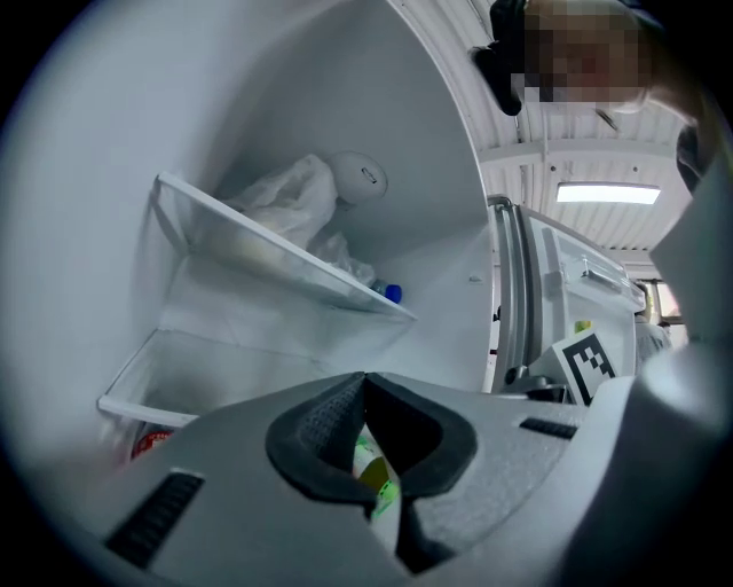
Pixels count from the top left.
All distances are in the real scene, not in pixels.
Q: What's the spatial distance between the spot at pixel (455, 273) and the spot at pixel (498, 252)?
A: 10.0cm
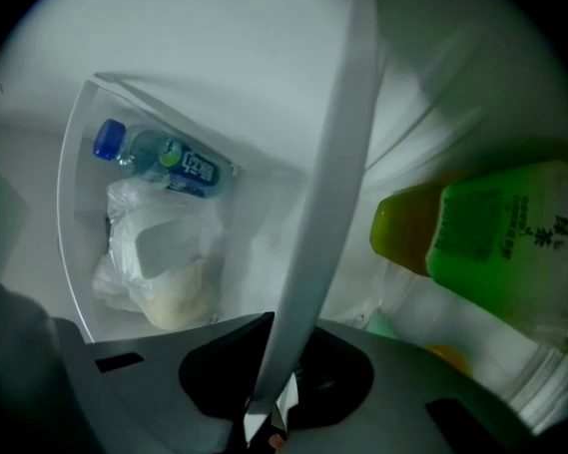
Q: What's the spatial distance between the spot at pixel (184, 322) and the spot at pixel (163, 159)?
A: 27.9cm
